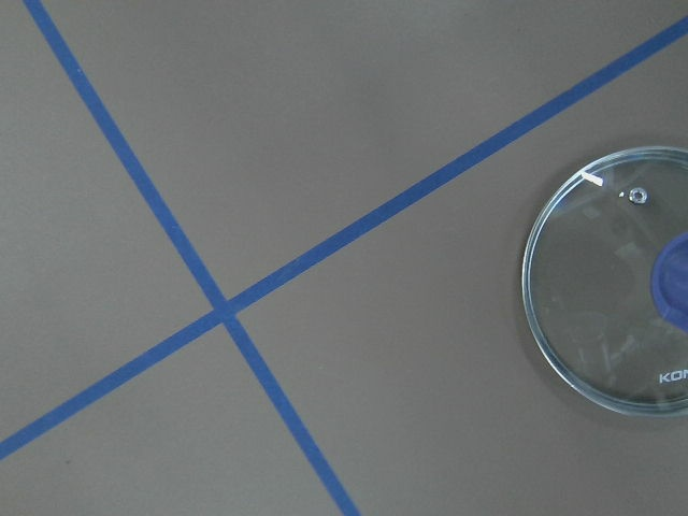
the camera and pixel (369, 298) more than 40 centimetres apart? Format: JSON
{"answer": false}

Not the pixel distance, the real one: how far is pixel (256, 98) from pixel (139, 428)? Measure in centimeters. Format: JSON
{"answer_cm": 23.0}

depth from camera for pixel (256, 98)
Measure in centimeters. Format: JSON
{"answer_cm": 32.8}

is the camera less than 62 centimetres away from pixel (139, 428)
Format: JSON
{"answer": true}

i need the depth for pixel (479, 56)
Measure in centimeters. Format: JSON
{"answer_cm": 32.9}

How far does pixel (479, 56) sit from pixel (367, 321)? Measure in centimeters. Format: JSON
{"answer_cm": 19.0}

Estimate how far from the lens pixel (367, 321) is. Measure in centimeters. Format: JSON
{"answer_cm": 32.8}

